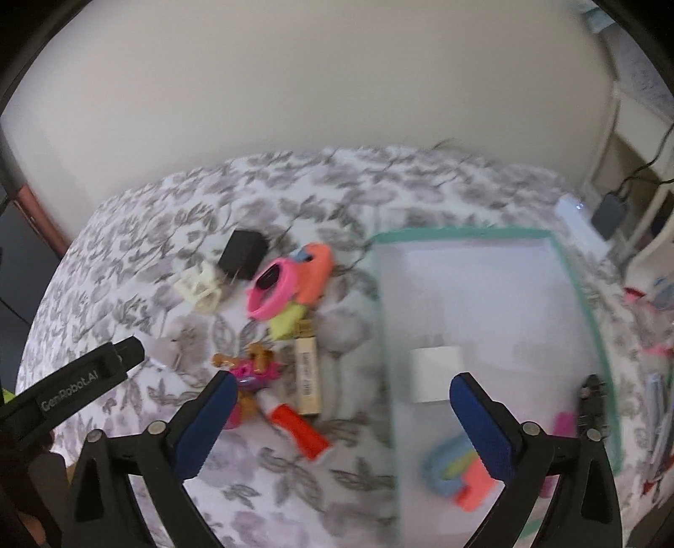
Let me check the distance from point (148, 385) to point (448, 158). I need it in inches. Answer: It's about 21.2 inches.
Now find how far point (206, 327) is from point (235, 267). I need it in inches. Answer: Approximately 2.8 inches.
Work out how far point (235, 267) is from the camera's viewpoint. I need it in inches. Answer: Close to 10.0 inches.
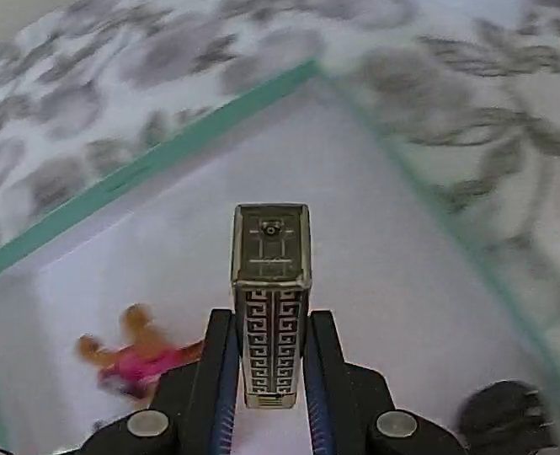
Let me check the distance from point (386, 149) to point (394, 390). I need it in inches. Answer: It's about 4.1 inches.
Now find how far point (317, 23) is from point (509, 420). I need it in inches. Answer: Approximately 9.9 inches.
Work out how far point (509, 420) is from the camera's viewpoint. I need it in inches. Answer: Close to 6.5 inches.
